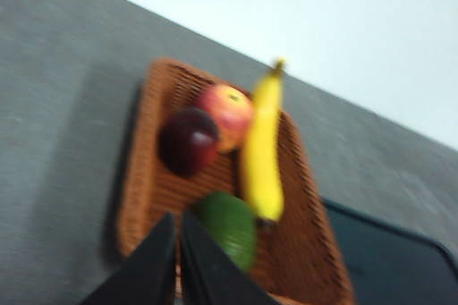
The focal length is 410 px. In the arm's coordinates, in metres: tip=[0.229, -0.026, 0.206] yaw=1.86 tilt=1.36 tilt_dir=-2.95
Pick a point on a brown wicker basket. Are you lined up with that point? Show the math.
Brown wicker basket: pixel (301, 264)
Where the gripper would land if lowered straight down: below the picture
Offset right in the picture ≈ 0.188 m
Offset up in the picture ≈ 0.149 m
Picture right, in the arm's axes = (cos(yaw), sin(yaw)) = (cos(1.86), sin(1.86)) = (-0.285, 0.958)
Picture up, in the arm's axes = (-sin(yaw), cos(yaw)) = (-0.958, -0.285)
Move = offset right * picture right + offset up * picture up = 0.188 * (-0.285, 0.958) + 0.149 * (-0.958, -0.285) = (-0.196, 0.138) m
Target = tip + move = (0.229, -0.026) + (-0.196, 0.138) = (0.033, 0.112) m
Length of the move = sqrt((-0.196)^2 + 0.138^2) = 0.240 m
Lined up (within 0.02 m)? 0.240 >= 0.02, so no
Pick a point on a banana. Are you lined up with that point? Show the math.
Banana: pixel (263, 146)
Where the gripper would land if lowered straight down: below the picture
Offset right in the picture ≈ 0.158 m
Offset up in the picture ≈ 0.273 m
Picture right, in the arm's axes = (cos(yaw), sin(yaw)) = (cos(1.86), sin(1.86)) = (-0.285, 0.958)
Picture up, in the arm's axes = (-sin(yaw), cos(yaw)) = (-0.958, -0.285)
Move = offset right * picture right + offset up * picture up = 0.158 * (-0.285, 0.958) + 0.273 * (-0.958, -0.285) = (-0.307, 0.074) m
Target = tip + move = (0.229, -0.026) + (-0.307, 0.074) = (-0.078, 0.048) m
Length of the move = sqrt((-0.307)^2 + 0.074^2) = 0.316 m
Lined up (within 0.02 m)? 0.316 >= 0.02, so no
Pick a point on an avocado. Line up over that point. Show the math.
Avocado: pixel (227, 227)
Where the gripper would land if lowered straight down: below the picture
Offset right in the picture ≈ 0.096 m
Offset up in the picture ≈ 0.132 m
Picture right, in the arm's axes = (cos(yaw), sin(yaw)) = (cos(1.86), sin(1.86)) = (-0.285, 0.958)
Picture up, in the arm's axes = (-sin(yaw), cos(yaw)) = (-0.958, -0.285)
Move = offset right * picture right + offset up * picture up = 0.096 * (-0.285, 0.958) + 0.132 * (-0.958, -0.285) = (-0.154, 0.054) m
Target = tip + move = (0.229, -0.026) + (-0.154, 0.054) = (0.075, 0.028) m
Length of the move = sqrt((-0.154)^2 + 0.054^2) = 0.163 m
Lined up to begin with (within 0.02 m)? 0.163 >= 0.02, so no
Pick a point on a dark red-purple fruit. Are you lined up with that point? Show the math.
Dark red-purple fruit: pixel (187, 140)
Where the gripper would land if lowered straight down: below the picture
Offset right in the picture ≈ 0.062 m
Offset up in the picture ≈ 0.227 m
Picture right, in the arm's axes = (cos(yaw), sin(yaw)) = (cos(1.86), sin(1.86)) = (-0.285, 0.958)
Picture up, in the arm's axes = (-sin(yaw), cos(yaw)) = (-0.958, -0.285)
Move = offset right * picture right + offset up * picture up = 0.062 * (-0.285, 0.958) + 0.227 * (-0.958, -0.285) = (-0.235, -0.005) m
Target = tip + move = (0.229, -0.026) + (-0.235, -0.005) = (-0.006, -0.031) m
Length of the move = sqrt((-0.235)^2 + (-0.005)^2) = 0.235 m
Lined up (within 0.02 m)? 0.235 >= 0.02, so no
